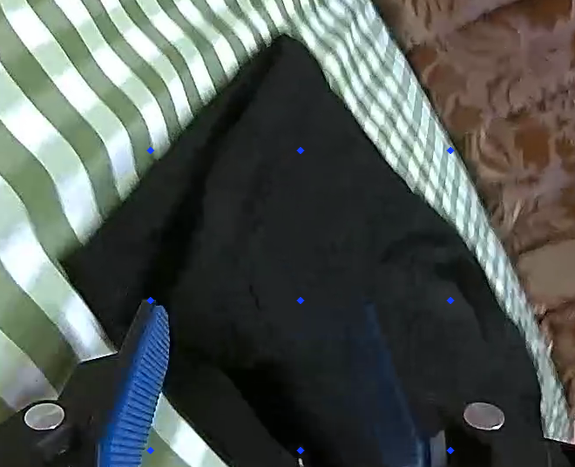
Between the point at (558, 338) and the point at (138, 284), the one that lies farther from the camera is the point at (558, 338).
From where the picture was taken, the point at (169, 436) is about 17.0 cm away.
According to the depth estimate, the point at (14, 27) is 15.7 cm from the camera.
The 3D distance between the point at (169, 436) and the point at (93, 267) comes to 6.2 cm.
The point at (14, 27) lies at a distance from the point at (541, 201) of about 61.7 cm.
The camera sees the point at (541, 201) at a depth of 61.7 cm.
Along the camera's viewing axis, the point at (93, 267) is 16.3 cm out.
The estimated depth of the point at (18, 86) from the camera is 15.3 cm.
